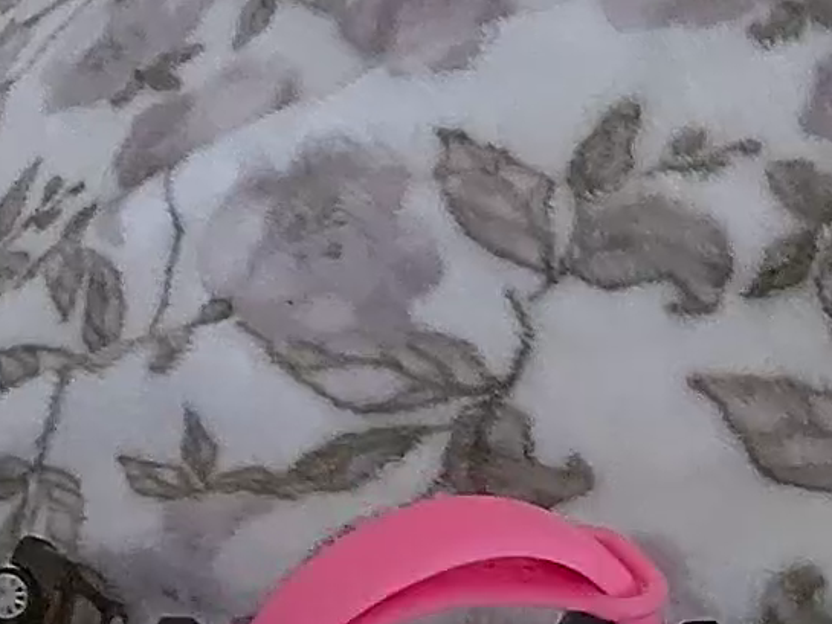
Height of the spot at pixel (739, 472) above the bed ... 0 mm
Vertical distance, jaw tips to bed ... 45 mm
